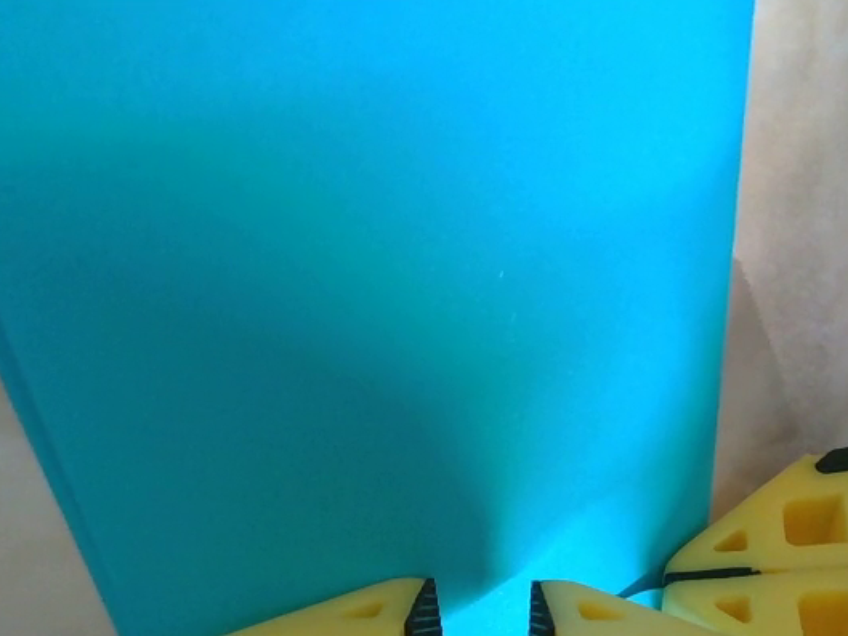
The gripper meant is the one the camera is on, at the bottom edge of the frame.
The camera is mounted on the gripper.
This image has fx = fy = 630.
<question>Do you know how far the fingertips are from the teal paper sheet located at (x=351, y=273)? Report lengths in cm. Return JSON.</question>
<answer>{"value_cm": 5.3}</answer>
